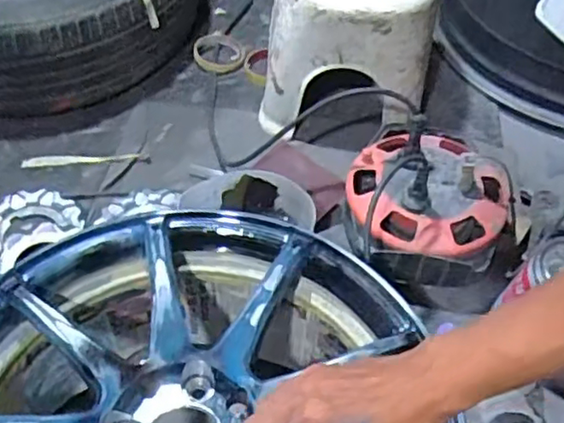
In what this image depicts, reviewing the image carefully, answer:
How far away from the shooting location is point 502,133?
1.01 meters

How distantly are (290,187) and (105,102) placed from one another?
342 mm

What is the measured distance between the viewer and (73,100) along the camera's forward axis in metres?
0.94

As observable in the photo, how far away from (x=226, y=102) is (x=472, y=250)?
1.496 feet

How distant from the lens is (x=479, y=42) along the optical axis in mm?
1036

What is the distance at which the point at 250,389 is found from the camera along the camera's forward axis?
0.53m

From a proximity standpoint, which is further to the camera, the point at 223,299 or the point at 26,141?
the point at 26,141

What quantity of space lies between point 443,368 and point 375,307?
0.612 ft

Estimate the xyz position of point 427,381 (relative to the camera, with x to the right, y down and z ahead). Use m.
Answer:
(0.096, 0.112, 0.423)

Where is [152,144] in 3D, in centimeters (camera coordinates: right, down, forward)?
(-19.2, -9.9, 95.9)

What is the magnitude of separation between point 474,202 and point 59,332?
0.51 m

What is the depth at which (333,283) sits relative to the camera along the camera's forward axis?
2.043 ft

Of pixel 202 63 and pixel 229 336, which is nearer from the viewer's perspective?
pixel 229 336

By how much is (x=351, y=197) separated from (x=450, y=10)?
47.5cm

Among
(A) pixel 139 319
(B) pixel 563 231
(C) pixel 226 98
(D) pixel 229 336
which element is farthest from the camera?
(C) pixel 226 98

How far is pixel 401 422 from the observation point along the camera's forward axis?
1.377 feet

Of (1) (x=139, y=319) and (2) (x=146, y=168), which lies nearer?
(1) (x=139, y=319)

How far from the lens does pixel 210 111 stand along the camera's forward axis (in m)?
1.01

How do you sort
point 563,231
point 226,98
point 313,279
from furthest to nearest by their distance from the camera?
point 226,98 → point 563,231 → point 313,279

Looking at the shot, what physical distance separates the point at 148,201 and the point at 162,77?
241 millimetres

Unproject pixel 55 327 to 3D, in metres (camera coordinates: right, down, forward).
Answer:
(-0.191, 0.098, 0.543)

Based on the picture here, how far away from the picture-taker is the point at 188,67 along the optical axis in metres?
1.05

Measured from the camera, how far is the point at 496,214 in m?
0.80
